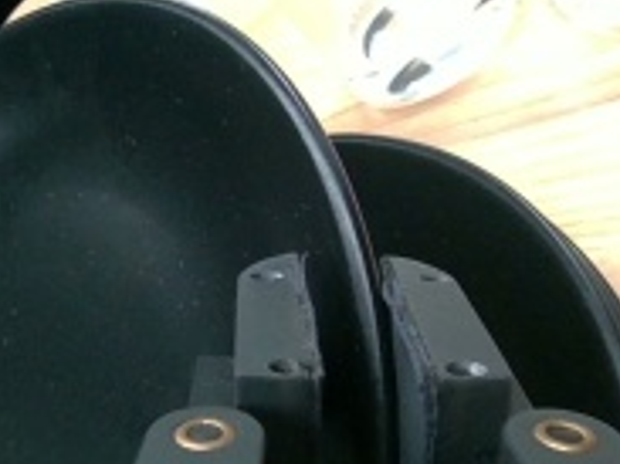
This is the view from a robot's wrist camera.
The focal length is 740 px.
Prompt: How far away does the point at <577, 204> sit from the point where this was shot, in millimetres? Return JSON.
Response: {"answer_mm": 182}

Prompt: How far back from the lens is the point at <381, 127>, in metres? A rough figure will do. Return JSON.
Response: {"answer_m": 0.25}

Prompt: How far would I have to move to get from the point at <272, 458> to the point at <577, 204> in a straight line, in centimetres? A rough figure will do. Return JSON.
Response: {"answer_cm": 13}

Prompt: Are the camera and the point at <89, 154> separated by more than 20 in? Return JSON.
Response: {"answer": false}

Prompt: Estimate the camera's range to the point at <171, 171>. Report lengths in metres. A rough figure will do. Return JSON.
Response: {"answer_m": 0.17}

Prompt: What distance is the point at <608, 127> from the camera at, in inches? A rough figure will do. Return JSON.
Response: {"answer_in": 8}

